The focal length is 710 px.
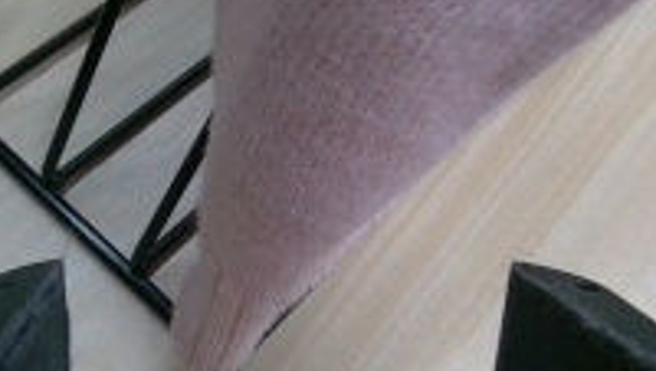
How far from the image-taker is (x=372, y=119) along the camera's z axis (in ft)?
0.28

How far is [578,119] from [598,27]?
0.16 m

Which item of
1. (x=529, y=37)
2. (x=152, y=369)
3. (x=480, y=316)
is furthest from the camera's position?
(x=480, y=316)

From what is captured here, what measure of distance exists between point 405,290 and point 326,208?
0.10 meters

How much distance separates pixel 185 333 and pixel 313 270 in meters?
0.04

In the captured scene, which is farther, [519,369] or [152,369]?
[152,369]

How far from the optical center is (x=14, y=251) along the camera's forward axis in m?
0.16

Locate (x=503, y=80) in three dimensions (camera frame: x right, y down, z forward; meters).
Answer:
(0.019, -0.012, 0.087)

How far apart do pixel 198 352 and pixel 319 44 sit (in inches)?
2.92

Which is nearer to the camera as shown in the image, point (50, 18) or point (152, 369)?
point (152, 369)

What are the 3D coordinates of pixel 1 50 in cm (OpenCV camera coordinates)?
(-9.0, -3.7, 19.0)

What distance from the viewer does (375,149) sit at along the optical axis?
0.09 m

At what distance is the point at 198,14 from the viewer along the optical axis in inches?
8.44

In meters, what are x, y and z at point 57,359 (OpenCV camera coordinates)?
(-0.036, 0.023, 0.088)

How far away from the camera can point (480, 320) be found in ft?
0.63

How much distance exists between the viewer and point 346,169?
9.1 cm

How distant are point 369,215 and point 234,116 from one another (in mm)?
23

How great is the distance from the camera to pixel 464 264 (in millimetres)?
197

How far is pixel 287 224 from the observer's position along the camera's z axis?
99 mm

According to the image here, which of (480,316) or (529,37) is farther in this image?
(480,316)

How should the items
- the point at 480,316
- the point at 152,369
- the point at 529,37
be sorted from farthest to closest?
1. the point at 480,316
2. the point at 152,369
3. the point at 529,37

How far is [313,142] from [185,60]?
12.5cm

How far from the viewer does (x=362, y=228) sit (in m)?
0.10
